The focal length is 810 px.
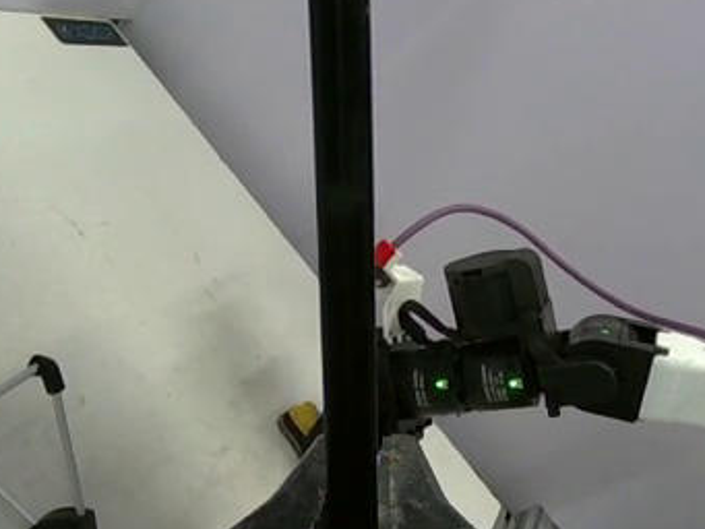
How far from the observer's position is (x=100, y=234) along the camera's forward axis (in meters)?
0.693

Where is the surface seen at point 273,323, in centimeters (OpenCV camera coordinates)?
(-7.6, 5.9, 79.9)

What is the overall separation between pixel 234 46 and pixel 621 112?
1.419 feet

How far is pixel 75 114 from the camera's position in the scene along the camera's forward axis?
0.780 m

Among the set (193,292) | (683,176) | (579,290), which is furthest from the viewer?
(579,290)

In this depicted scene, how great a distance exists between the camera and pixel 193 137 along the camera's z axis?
915 millimetres

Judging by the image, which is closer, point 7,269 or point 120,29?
point 7,269

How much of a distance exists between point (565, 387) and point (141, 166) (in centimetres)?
46.0

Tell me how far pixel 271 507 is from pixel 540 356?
0.497 meters

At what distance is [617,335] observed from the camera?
570 millimetres

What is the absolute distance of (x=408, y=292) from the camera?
66.3cm

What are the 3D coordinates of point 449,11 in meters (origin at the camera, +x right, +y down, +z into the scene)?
(0.101, -0.257, 0.861)

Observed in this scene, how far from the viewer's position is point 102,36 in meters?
0.912

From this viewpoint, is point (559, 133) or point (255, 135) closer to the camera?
point (559, 133)

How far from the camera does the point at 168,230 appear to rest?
771 millimetres

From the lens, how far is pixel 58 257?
640mm

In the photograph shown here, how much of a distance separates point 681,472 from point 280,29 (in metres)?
0.669

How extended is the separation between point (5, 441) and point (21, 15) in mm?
479

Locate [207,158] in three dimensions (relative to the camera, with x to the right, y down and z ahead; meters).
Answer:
(-0.156, -0.113, 0.911)

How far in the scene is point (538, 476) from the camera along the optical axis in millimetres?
945

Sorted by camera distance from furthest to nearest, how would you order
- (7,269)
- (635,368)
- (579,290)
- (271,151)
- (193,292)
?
(271,151) → (579,290) → (193,292) → (7,269) → (635,368)

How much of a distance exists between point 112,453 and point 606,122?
0.571 metres
